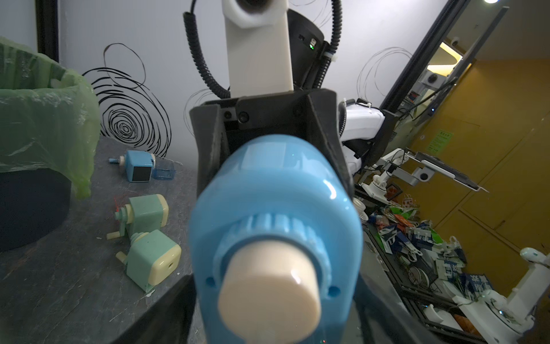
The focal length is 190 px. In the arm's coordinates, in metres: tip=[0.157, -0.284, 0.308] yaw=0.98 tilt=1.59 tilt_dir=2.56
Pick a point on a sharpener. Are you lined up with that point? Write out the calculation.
Sharpener: pixel (276, 208)
Spot straight below the gripper: (273, 282)
Gap right in the picture ≈ -0.020 m
Gap up in the picture ≈ -0.013 m, ignoring height (the point only appears above the landing spot because of the viewpoint)
Picture right, in the arm's axes = (cos(yaw), sin(yaw)) = (cos(0.98), sin(0.98)) = (0.557, 0.830)
Picture up, in the arm's axes = (-sin(yaw), cos(yaw)) = (-0.830, 0.557)
Move = gap right × picture right + gap up × picture up = -0.020 × (0.557, 0.830) + (-0.013) × (-0.830, 0.557) = (0.000, -0.024) m
Goal = tip + move = (0.157, -0.284) + (0.000, -0.024) = (0.157, -0.308) m
Distance to move = √(0.000² + (-0.024)²) = 0.024 m
Lined up (within 0.02 m)? 0.024 ≥ 0.02, so no
